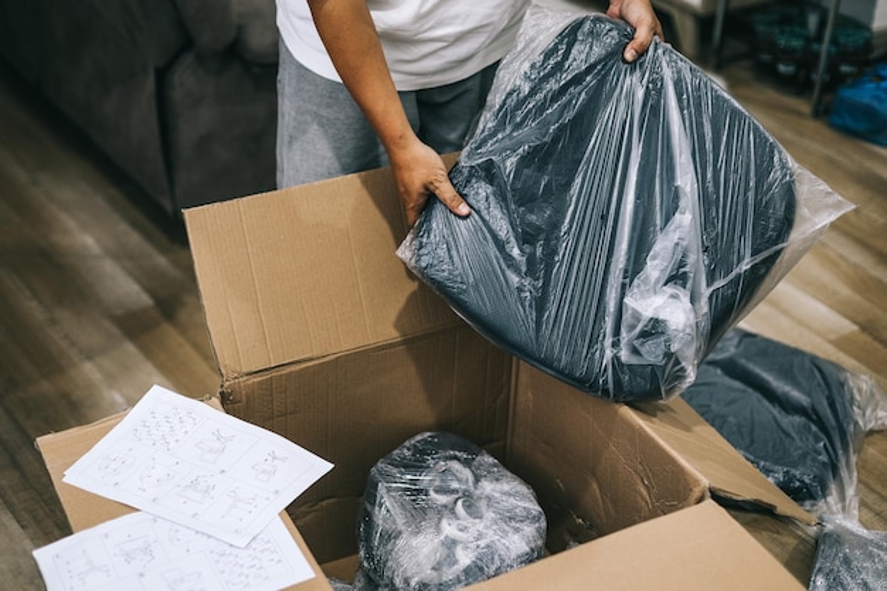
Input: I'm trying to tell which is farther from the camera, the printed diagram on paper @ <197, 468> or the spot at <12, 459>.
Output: spot at <12, 459>
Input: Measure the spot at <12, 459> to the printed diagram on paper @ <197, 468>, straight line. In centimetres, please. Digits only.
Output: 116
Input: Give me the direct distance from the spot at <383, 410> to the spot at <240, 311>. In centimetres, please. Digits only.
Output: 32
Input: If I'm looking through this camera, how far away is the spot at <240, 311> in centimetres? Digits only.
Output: 253
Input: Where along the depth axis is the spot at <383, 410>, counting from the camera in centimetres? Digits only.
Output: 272
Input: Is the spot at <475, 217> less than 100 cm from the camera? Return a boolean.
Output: False
